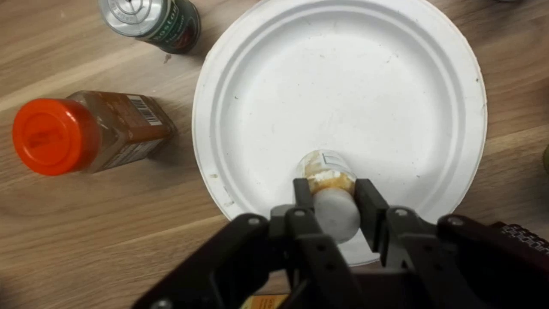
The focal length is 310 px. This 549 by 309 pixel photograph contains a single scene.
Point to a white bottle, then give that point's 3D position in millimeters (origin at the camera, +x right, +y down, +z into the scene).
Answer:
[330, 165], at (31, 5, 184)

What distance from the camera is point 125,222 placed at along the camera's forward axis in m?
0.30

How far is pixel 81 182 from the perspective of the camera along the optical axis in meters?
0.30

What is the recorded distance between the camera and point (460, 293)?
0.08 meters

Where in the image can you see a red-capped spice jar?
(52, 137)

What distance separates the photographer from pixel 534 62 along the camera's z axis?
0.752 ft

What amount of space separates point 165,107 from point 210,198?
8.9 cm

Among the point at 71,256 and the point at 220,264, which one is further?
the point at 71,256

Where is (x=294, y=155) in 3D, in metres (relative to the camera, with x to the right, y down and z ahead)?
(0.016, -0.001, 0.263)

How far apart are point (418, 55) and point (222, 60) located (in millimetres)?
144

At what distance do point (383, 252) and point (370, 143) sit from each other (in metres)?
0.13

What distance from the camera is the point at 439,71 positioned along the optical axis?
223 millimetres

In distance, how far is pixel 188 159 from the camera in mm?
278

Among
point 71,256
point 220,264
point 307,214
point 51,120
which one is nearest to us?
point 220,264

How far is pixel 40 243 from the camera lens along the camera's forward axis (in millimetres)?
312

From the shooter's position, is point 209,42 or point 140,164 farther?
point 140,164

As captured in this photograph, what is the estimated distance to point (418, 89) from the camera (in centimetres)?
23.9

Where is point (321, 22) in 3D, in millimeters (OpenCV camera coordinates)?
(34, -101, 237)

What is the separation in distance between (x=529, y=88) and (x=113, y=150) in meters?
0.29
